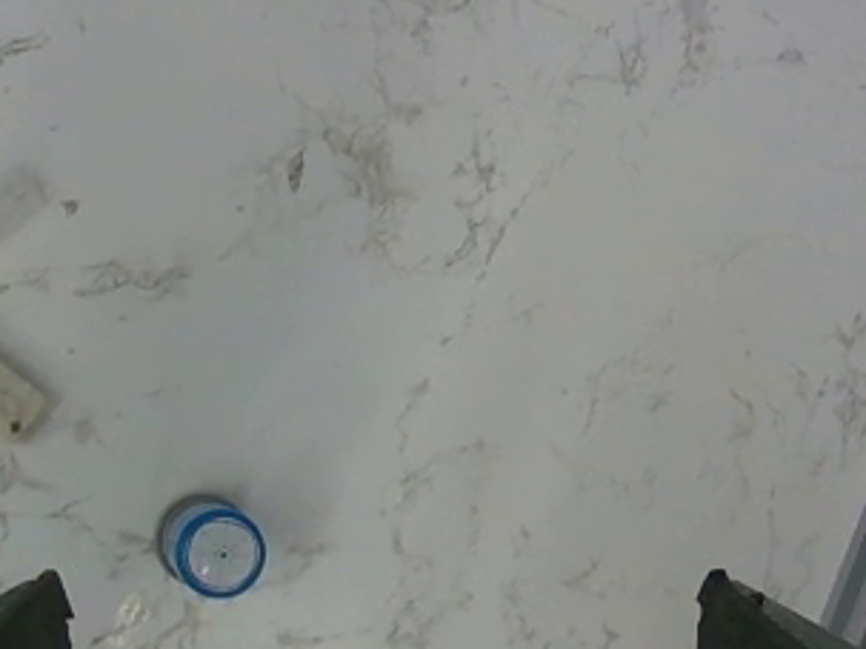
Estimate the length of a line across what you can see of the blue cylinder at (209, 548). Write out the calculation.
Actual size ≈ 2.8 cm
Opposite edges: (177, 581), (244, 514)
Size in the image = √((244 - 177)² + (581 - 514)²) = 95 px
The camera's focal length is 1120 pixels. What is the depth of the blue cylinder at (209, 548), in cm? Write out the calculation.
Depth = focal length · actual size / size in the image = 1120 · 2.8 / 95 = 33.0 cm
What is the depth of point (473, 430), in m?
0.43
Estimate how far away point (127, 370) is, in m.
0.39
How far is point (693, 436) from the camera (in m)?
0.45
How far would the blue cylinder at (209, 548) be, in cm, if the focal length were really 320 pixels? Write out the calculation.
Depth = focal length · actual size / size in the image = 320 · 2.8 / 95 = 9.4 cm
